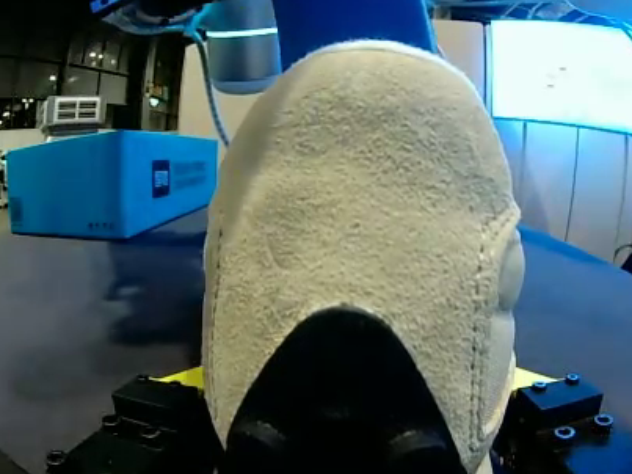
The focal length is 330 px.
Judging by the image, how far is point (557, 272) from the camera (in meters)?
0.293

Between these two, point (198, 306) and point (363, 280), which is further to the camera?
point (198, 306)

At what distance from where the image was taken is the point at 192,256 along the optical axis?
33.8 centimetres

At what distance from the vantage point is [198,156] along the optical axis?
1.974 ft

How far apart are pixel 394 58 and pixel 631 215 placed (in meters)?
3.107

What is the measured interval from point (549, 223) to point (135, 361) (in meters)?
2.563

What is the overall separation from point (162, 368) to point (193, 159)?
50.3 cm

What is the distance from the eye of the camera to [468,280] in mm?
67

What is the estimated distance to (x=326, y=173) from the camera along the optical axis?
0.238 ft

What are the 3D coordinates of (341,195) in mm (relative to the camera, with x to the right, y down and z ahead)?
(5, -9, 71)

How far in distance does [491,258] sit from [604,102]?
200.4 centimetres

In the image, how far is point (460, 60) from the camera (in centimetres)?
178.3

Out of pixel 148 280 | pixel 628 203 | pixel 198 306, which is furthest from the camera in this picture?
pixel 628 203

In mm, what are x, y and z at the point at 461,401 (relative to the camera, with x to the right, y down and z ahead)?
(31, 37, 62)

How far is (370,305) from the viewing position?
66mm

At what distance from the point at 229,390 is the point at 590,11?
0.579 m

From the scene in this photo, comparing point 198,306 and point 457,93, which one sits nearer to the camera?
point 457,93

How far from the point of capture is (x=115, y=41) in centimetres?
454.2

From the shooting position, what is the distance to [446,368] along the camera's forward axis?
0.063 m

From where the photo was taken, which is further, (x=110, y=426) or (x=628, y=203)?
(x=628, y=203)

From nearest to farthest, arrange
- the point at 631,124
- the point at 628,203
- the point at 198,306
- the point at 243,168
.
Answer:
1. the point at 243,168
2. the point at 198,306
3. the point at 631,124
4. the point at 628,203

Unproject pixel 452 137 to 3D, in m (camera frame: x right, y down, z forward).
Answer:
(0.031, -0.024, 0.070)

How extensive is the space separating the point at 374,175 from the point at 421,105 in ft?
0.068
